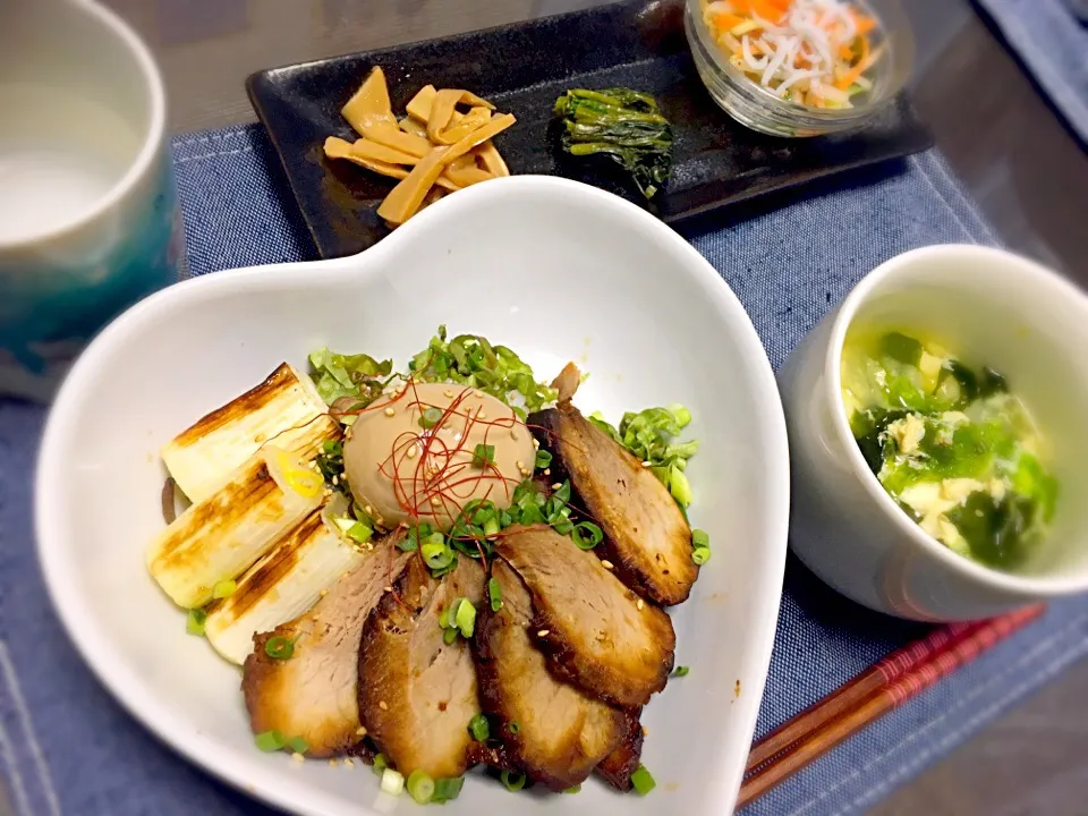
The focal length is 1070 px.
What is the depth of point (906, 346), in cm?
32.2
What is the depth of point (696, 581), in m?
0.309
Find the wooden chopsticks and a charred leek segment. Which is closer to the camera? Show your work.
Wooden chopsticks: pixel (870, 697), depth ≈ 31.2 cm
Charred leek segment: pixel (234, 525), depth ≈ 27.1 cm
Depths: 27.1 < 31.2
Answer: charred leek segment
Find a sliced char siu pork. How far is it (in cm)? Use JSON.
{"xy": [619, 500], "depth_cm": 30.5}
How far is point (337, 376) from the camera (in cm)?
31.3
